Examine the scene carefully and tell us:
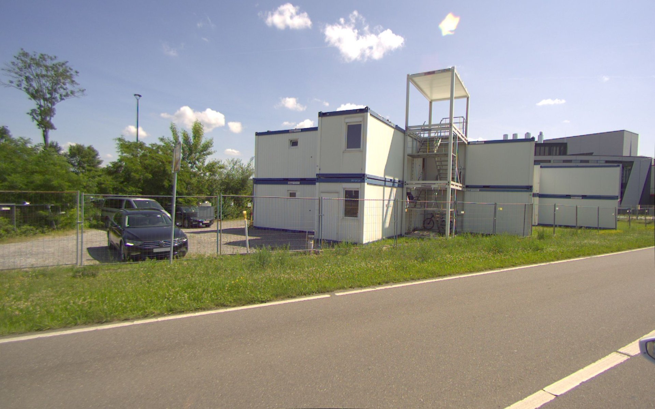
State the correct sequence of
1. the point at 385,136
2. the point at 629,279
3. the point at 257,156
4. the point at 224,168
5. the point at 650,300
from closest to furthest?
the point at 650,300
the point at 629,279
the point at 385,136
the point at 257,156
the point at 224,168

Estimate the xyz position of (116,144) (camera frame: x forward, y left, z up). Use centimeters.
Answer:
(2554, 1627, 458)

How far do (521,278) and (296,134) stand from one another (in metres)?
14.1

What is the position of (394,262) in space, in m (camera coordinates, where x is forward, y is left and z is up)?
(7.78, -1.49, -1.23)

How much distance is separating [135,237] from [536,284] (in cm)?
1032

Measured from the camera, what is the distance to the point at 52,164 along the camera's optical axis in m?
20.1

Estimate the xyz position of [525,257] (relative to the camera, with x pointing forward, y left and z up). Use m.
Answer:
(9.47, -5.52, -1.37)

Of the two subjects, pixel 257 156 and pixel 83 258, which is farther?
pixel 257 156

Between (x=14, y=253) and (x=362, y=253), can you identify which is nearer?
(x=362, y=253)

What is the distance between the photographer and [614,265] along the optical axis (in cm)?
865

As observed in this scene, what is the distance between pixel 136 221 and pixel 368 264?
856cm

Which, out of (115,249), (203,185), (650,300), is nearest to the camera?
(650,300)

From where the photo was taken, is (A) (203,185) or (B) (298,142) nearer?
(B) (298,142)

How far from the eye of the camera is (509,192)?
19.9 m

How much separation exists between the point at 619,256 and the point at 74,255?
17007 millimetres

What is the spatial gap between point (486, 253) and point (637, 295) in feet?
12.3

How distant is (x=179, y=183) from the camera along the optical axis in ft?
85.8

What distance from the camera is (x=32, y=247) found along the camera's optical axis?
1146cm

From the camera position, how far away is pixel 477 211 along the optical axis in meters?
20.8

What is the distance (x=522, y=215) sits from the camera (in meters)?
19.6

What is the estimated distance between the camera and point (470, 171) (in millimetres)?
20971

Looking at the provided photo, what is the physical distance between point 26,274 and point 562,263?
1255cm

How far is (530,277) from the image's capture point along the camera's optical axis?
23.2ft
